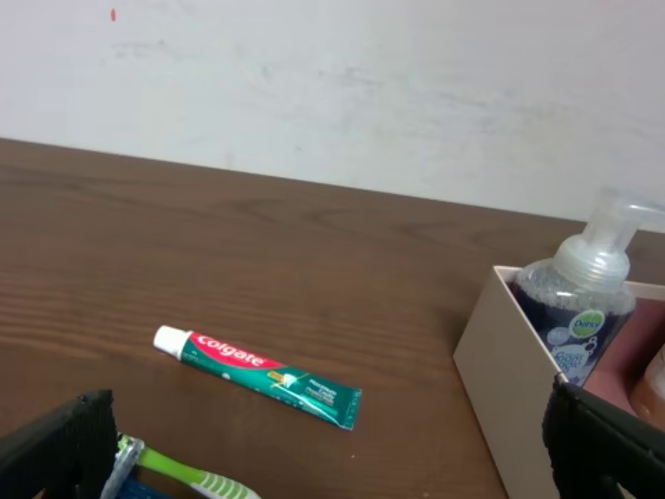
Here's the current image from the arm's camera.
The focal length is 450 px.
(1) how far away is the spot at pixel 610,307 from the spot at pixel 82,96
(Unit: metres)
Solution: That's roughly 0.586 m.
(2) how far away is the spot at pixel 329,53 from the spot at pixel 628,92
(Unit: metres)
Solution: That's roughly 0.386 m.
(3) how far away is the spot at pixel 183,196 from the spot at pixel 618,295
(Unit: metres)
Solution: That's roughly 0.429 m.
(4) For this photo, is the spot at pixel 628,92 or the spot at pixel 560,309 closer to the camera?
Solution: The spot at pixel 560,309 is nearer the lens.
(5) Find the distance between the spot at pixel 618,295 and the camera. (Unit: metres)
Solution: Roughly 0.290 m from the viewpoint.
(6) Give the depth of the spot at pixel 183,196 relative to the camera. (Unit: metres)
Solution: The camera is 0.514 m from the spot at pixel 183,196.
(7) Give the depth of the spot at pixel 329,53 relative to the camera. (Unit: metres)
Solution: It's roughly 0.530 m from the lens.
